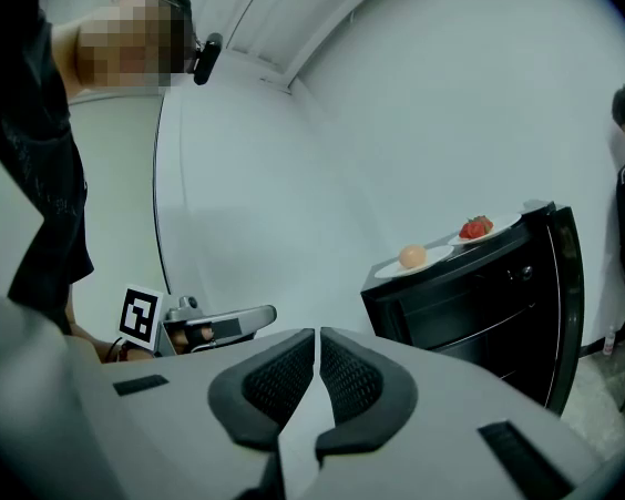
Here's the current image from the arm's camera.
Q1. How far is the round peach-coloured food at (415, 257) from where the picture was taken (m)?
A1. Around 0.263 metres

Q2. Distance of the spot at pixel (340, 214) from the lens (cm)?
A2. Around 97.6 centimetres

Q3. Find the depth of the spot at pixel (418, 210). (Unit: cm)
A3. Around 78.1 centimetres

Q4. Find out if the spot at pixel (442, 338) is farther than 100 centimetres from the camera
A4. Nope

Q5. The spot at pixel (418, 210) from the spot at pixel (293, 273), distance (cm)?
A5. Around 71.8 centimetres

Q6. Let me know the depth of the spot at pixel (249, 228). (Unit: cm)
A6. Around 61.0 centimetres

